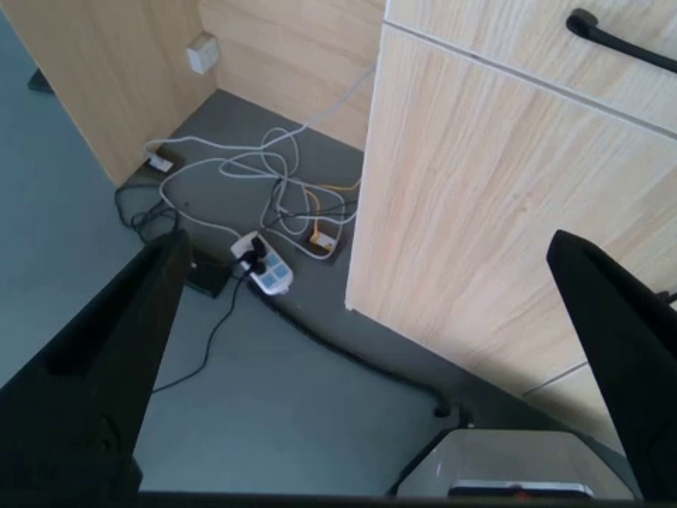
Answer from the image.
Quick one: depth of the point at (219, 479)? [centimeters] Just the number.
94.4
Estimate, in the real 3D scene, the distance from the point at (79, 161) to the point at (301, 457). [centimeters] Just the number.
97.4
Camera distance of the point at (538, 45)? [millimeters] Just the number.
406
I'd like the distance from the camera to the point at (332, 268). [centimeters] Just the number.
117.0
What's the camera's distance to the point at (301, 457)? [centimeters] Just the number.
97.0
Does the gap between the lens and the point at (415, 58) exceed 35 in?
no
